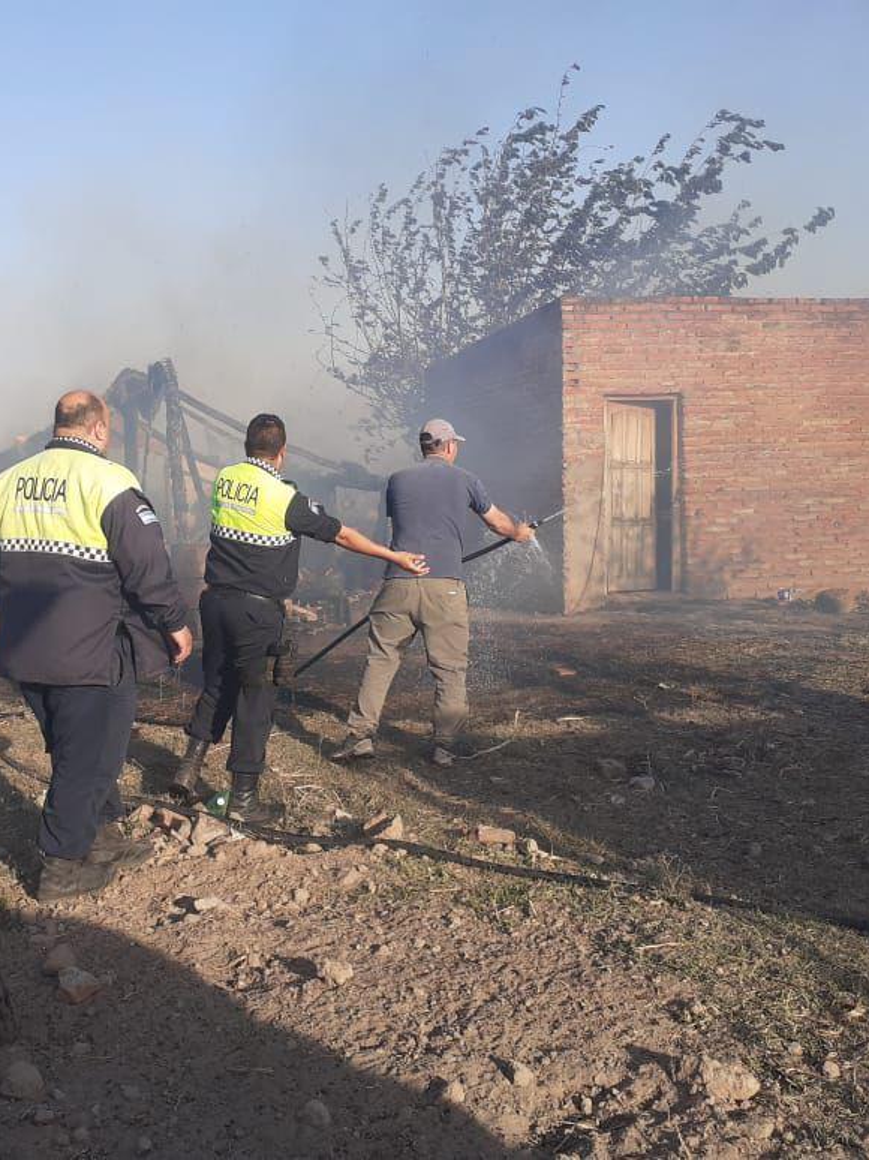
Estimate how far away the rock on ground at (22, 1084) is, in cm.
263.7
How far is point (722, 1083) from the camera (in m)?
2.54
